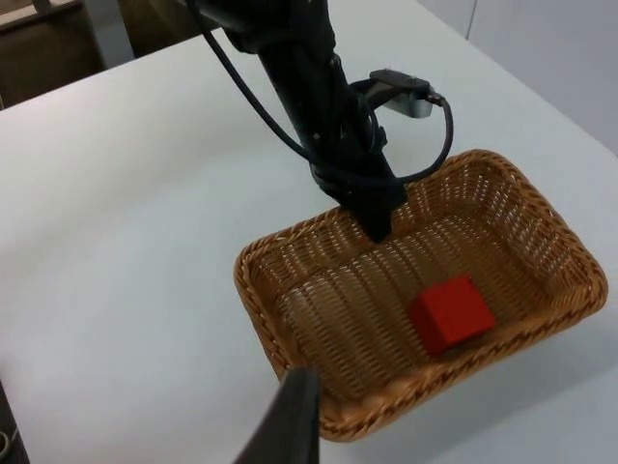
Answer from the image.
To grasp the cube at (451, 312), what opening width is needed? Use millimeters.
67 mm
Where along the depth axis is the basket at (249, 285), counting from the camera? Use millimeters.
509 mm
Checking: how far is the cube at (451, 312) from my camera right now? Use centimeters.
50.0 cm
